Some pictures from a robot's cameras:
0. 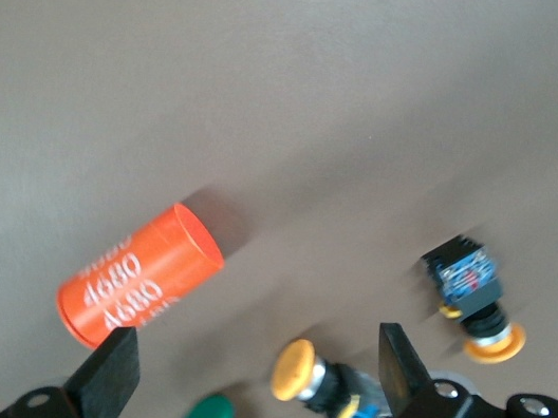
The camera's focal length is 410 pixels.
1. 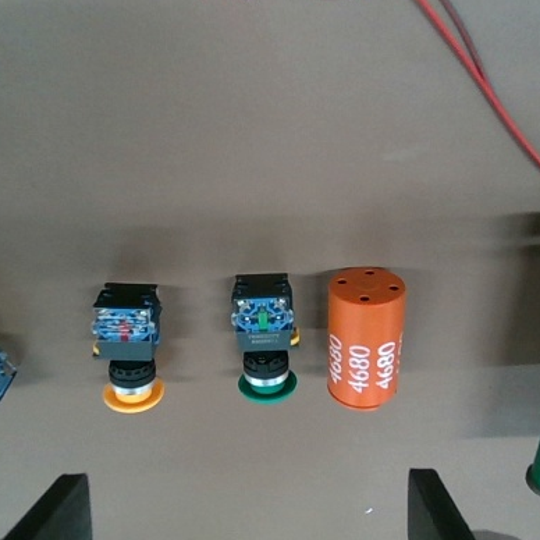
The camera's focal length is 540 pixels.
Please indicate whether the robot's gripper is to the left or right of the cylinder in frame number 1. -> Left
